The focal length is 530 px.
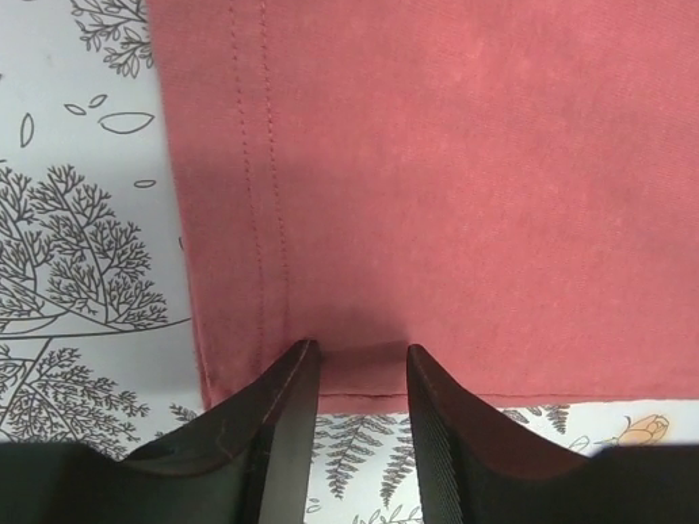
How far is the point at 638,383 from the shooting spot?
0.17 m

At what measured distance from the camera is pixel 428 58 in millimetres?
119

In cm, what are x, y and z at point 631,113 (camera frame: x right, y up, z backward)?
(7.0, 3.7, -13.1)

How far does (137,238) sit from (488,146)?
8.8cm

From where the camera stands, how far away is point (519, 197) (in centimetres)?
13.7

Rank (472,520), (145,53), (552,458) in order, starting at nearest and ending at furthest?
(472,520) < (552,458) < (145,53)

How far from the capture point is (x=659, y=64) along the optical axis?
0.13m

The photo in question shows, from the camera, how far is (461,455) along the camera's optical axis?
0.238 ft

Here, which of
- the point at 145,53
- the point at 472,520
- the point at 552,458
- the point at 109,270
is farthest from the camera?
the point at 109,270

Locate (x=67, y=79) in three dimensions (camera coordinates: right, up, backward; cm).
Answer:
(-5.8, 3.8, -11.2)

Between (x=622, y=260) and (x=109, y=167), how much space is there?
0.14 meters

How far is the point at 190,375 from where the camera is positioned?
0.15 meters

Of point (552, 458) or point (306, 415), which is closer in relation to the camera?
point (552, 458)

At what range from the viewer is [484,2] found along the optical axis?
0.379 feet

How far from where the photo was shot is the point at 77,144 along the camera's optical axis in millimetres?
118

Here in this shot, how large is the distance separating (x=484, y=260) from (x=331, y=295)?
43 millimetres

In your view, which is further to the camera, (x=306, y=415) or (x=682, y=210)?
(x=682, y=210)

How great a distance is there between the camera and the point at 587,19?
0.12m

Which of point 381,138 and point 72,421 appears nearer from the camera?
point 381,138

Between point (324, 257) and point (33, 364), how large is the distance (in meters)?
0.08

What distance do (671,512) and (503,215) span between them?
4.51 inches

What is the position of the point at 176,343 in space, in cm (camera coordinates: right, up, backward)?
(-4.7, -2.2, -14.4)

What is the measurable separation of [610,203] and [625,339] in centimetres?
4.9
